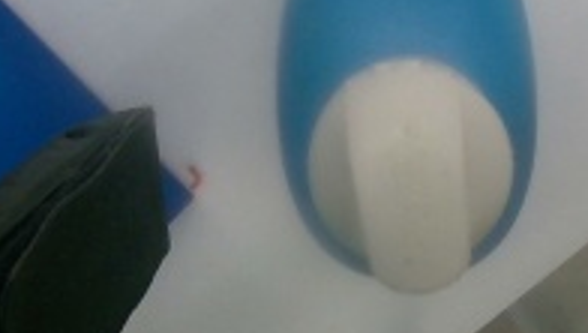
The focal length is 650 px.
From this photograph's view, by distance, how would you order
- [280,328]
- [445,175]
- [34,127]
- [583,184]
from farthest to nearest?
[280,328] → [583,184] → [34,127] → [445,175]

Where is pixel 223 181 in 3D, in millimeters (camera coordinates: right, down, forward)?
(-31, 6, 311)

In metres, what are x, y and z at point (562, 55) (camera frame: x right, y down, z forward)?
(0.119, -0.049, 0.273)

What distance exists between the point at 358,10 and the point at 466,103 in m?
0.03

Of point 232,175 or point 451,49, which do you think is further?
point 232,175

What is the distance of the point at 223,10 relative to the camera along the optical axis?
0.29m

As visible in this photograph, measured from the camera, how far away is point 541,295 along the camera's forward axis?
454mm

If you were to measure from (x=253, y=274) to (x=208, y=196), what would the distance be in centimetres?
4.3

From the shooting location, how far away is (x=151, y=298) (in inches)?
13.13

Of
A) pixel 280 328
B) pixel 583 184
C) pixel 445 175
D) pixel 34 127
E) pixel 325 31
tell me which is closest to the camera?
pixel 445 175

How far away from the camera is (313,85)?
0.11 metres

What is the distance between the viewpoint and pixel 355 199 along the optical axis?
0.10 m

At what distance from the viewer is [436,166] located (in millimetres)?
92

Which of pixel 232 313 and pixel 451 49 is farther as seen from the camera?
pixel 232 313

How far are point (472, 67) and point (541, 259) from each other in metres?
0.23

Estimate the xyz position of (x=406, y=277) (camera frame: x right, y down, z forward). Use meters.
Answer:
(0.017, 0.016, 0.095)

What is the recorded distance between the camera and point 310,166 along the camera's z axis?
105mm

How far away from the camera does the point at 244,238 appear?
0.32m

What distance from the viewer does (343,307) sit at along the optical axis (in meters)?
0.32

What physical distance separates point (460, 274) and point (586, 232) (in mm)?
229

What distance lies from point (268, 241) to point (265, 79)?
7.7 cm

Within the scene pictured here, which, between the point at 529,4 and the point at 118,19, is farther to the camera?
the point at 118,19

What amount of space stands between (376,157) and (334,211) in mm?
12
